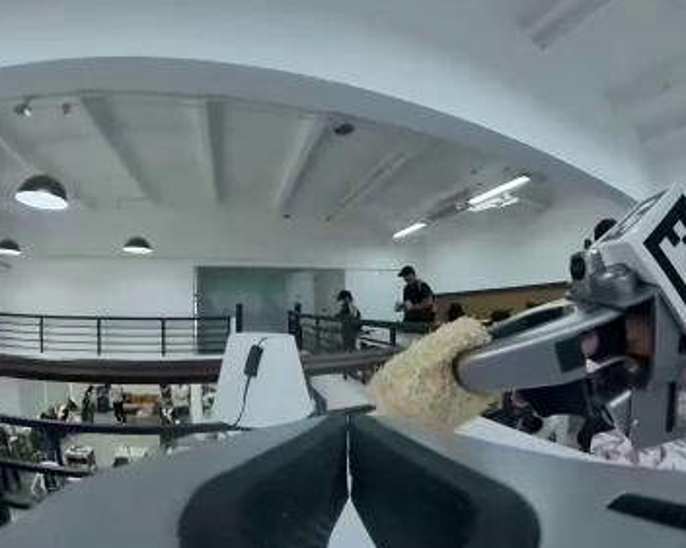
Please determine how far apart the straw-coloured scrubber located at (427, 375) and the spot at pixel (353, 238) are. Measure in meters.
6.10 m.
If I drew a straight line from the spot at pixel (260, 387) to the spot at pixel (170, 252), how long would it be in meters?
5.64 m.
With the straw-coloured scrubber located at (427, 375) as zero, what's the depth of the spot at pixel (170, 268) in meters?
5.14 m.
Which one is farther, camera-wise: the spot at pixel (260, 387) or the spot at pixel (141, 277)?
The spot at pixel (141, 277).
The spot at pixel (170, 252) is how far from the camera in meters?
5.18 m.
